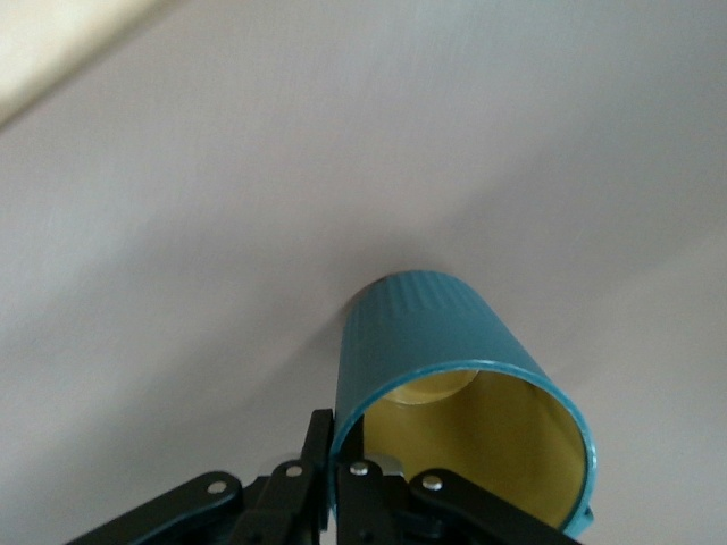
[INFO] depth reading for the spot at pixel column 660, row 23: 7 inches
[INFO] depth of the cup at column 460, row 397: 9 inches
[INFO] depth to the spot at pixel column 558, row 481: 6 inches
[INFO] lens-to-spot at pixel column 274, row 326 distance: 9 inches
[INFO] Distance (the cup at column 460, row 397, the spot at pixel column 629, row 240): 5 inches
